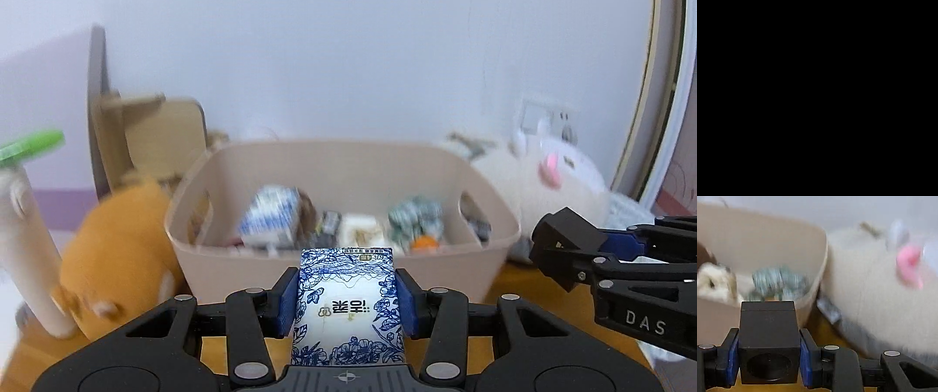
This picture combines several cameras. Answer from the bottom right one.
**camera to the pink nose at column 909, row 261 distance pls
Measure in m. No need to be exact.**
That's 0.27 meters.

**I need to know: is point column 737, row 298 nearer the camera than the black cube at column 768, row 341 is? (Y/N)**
N.

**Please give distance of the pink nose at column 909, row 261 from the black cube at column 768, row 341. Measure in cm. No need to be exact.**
The distance is about 19 centimeters.

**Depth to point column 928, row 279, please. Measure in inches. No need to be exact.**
It's roughly 11 inches from the lens.

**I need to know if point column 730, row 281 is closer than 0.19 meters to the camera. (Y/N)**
N.

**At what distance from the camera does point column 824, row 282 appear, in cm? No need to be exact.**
I'd say 34 centimeters.

